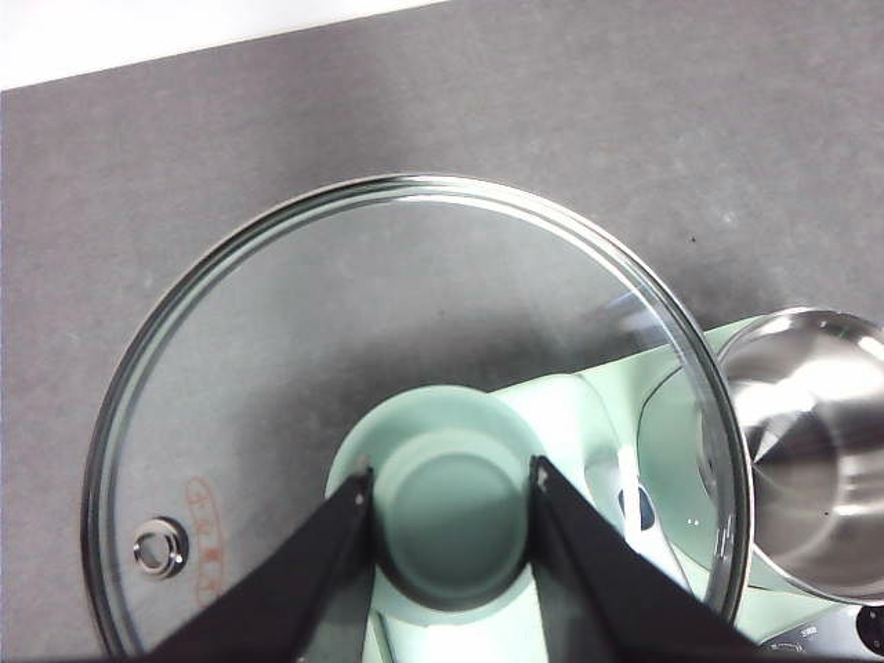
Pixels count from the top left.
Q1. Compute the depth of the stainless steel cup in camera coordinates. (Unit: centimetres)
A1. 41.4 centimetres

